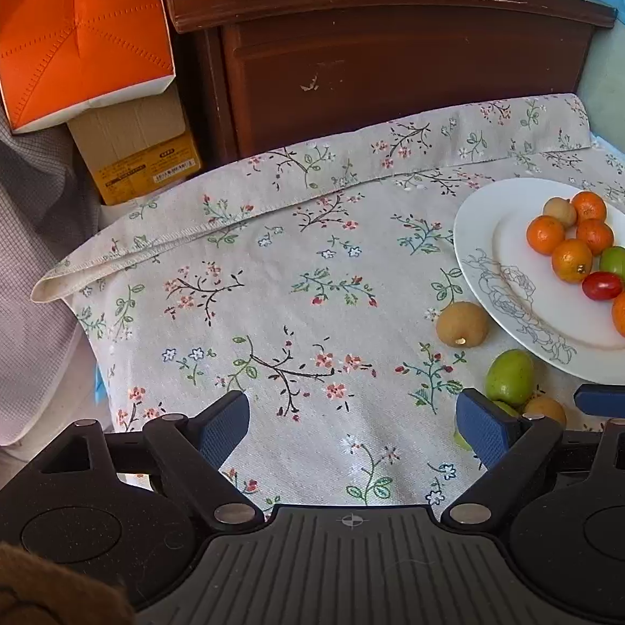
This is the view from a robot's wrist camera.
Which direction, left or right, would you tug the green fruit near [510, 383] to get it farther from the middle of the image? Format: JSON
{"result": "right"}
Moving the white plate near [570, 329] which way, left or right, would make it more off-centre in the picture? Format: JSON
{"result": "right"}
